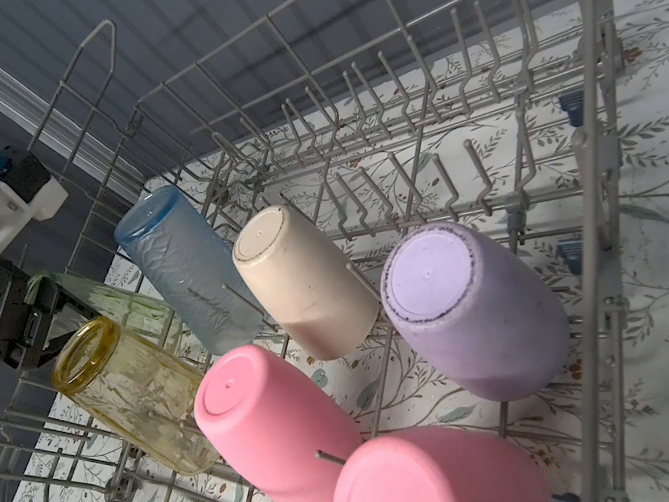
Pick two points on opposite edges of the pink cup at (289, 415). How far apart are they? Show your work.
Real span ≈ 6.8 cm
Edge pixels: (240, 473), (316, 384)
Span in pixels = sqrt((316 - 240)^2 + (473 - 384)^2) = 117 px
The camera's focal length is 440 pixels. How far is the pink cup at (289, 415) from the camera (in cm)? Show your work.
Depth = focal length * real span / span in pixels = 440 * 6.8 / 117 = 25.6 cm
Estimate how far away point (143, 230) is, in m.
0.346
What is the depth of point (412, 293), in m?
0.204
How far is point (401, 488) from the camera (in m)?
0.173
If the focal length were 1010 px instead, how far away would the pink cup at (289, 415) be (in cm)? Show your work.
Depth = focal length * real span / span in pixels = 1010 * 6.8 / 117 = 58.7 cm
